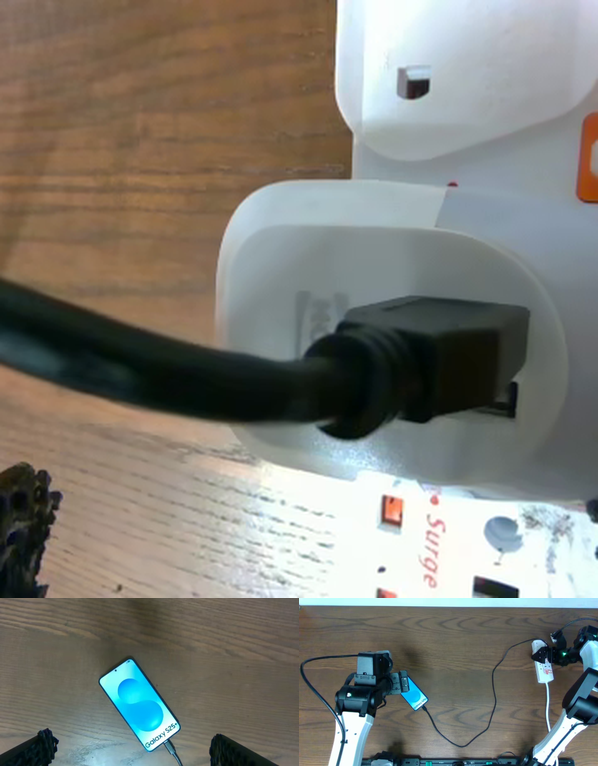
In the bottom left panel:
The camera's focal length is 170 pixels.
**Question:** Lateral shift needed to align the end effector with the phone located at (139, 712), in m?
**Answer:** 0.012m right

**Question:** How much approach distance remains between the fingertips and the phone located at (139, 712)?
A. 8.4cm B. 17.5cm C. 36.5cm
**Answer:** B

